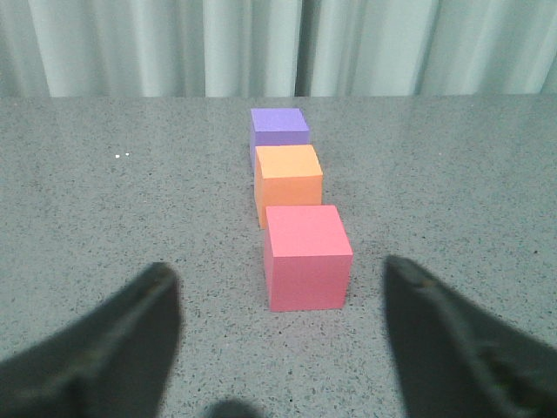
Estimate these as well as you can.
[request] Depth check: is the spot at pixel (367, 219) in front of the spot at pixel (531, 331) from the camera's point of view? Yes or no?
[reply] no
[request] How far is the spot at pixel (82, 102) from where the picture was taken? (Unit: cm) Digits only.
[reply] 63.8
[request] Hey, which is nearer the camera, the spot at pixel (236, 190) or the spot at pixel (540, 301)?
[reply] spot at pixel (540, 301)
[request] What's the depth to the spot at pixel (471, 295)? (Unit: cm) Digits only.
[reply] 36.8
[request] Estimate the camera's range to the spot at pixel (291, 210). (Unit: cm) Digits only.
[reply] 35.2
[request] What's the length of the vector from the spot at pixel (540, 301) to the spot at pixel (82, 102)? (Unit: cm) Digits only.
[reply] 62.5
[request] what is distance between the spot at pixel (367, 219) and the spot at pixel (531, 331)
(Unit: cm) Digits only.
[reply] 17.2
